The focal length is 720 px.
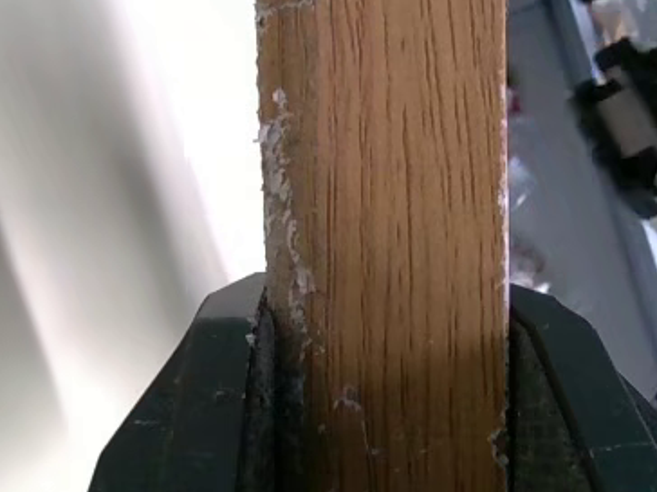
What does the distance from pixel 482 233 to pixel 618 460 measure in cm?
2.6

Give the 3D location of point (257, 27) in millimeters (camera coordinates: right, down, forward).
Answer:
(-8, -25, 83)

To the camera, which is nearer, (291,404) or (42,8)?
(291,404)

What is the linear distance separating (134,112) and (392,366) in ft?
0.747

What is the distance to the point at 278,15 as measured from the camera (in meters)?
0.079

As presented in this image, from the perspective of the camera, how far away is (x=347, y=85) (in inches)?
3.04

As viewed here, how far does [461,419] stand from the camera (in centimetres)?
7.6

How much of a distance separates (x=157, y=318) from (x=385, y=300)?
0.185m

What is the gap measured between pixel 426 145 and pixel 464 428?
3.1 centimetres

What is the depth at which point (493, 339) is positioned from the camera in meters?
0.077

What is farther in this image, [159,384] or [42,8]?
[42,8]

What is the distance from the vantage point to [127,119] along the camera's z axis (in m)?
0.270

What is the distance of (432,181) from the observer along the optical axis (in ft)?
0.251

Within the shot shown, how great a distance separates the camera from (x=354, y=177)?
0.250ft

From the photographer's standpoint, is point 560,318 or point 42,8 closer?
point 560,318

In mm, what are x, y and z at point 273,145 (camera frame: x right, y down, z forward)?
(-6, -11, 80)

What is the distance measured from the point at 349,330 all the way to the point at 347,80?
0.027m

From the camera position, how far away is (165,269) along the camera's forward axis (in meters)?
0.264

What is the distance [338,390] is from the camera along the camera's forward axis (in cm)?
7.6

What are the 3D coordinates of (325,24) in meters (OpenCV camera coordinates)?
(0.000, -0.024, 0.078)
